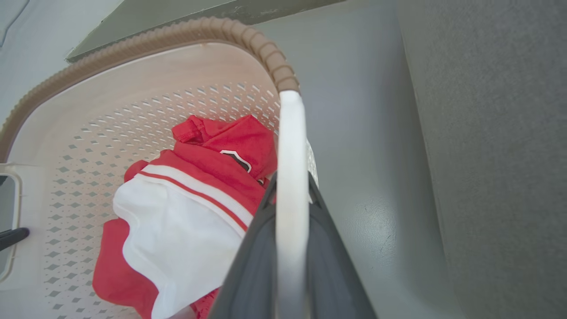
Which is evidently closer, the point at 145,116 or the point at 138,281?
the point at 138,281

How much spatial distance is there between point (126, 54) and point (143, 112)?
7.5 cm

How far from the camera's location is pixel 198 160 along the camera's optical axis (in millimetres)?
202

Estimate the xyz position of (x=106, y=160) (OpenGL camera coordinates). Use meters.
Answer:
(-0.208, -0.002, -0.250)

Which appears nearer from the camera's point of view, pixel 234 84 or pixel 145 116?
pixel 234 84

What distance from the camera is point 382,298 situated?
325 millimetres

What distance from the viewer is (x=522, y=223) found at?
134 mm

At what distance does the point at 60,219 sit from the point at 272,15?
1.904 ft

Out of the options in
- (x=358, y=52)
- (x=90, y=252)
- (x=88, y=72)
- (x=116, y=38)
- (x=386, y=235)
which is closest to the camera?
(x=88, y=72)

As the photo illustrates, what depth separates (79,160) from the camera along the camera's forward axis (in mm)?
233

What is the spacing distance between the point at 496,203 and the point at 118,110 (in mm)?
354

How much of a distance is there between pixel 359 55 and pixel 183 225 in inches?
17.81

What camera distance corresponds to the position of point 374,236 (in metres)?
0.352

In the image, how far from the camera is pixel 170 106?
0.227 meters

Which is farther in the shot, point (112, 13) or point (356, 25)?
point (112, 13)

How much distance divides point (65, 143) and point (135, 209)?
0.403 feet

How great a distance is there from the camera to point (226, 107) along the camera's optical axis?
0.221 meters

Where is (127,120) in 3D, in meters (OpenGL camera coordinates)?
(-0.173, 0.043, -0.239)

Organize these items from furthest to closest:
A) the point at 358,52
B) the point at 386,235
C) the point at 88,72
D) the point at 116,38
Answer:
the point at 116,38
the point at 358,52
the point at 386,235
the point at 88,72

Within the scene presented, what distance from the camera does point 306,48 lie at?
0.488 meters

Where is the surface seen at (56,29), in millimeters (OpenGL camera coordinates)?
(-673, 387, -602)

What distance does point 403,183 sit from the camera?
0.359 m

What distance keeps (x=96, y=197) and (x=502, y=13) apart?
16.29 inches
